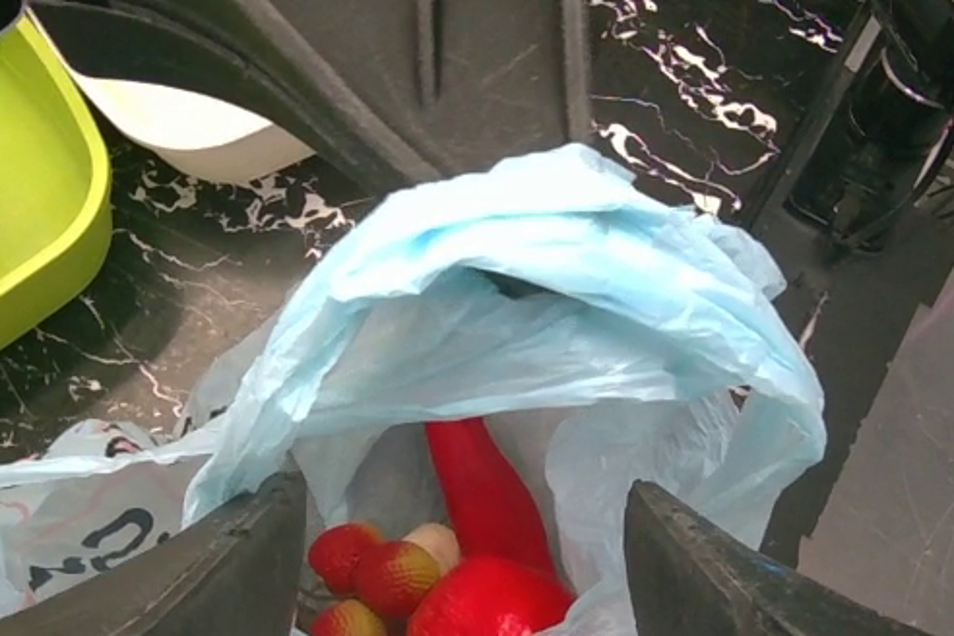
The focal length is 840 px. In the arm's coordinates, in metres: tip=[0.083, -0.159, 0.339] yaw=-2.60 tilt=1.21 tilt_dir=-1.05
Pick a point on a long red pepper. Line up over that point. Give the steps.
Long red pepper: at (497, 524)
Spot straight below the gripper: (440, 607)
Error right in the picture ≈ 0.029 m
Error up in the picture ≈ 0.046 m
Picture right, in the arm's axes = (cos(yaw), sin(yaw)) = (cos(-2.60), sin(-2.60)) = (-0.857, -0.516)
Picture up, in the arm's axes = (-sin(yaw), cos(yaw)) = (0.516, -0.857)
Move = error right × picture right + error up × picture up = 0.029 × (-0.857, -0.516) + 0.046 × (0.516, -0.857) = (-0.001, -0.054) m
New position = tip + move = (0.083, -0.159) + (-0.001, -0.054) = (0.082, -0.213) m
Distance to move = √((-0.001)² + (-0.054)²) = 0.054 m
Already lined up (within 0.02 m)? 0.054 ≥ 0.02, so no
